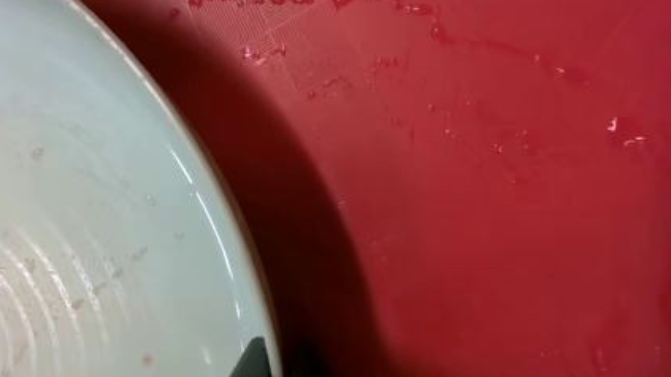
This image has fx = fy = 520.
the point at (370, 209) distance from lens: 9.0cm.
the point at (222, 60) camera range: 9.2cm.
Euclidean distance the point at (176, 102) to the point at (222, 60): 1.2cm.
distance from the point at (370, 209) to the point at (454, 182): 1.5cm.
